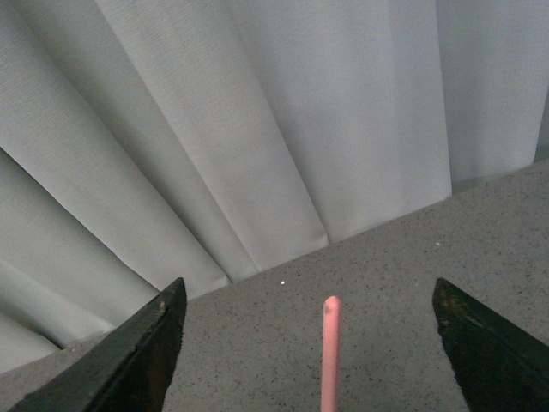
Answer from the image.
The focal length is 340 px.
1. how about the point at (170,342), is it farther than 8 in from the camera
no
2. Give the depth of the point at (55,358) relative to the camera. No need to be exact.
Approximately 18 in.
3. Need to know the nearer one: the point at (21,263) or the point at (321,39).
The point at (321,39), by the look of it.
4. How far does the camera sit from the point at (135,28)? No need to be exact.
Around 9 in.
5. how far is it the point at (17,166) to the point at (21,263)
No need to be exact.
Just about 5 in.
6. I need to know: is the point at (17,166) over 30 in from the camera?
no
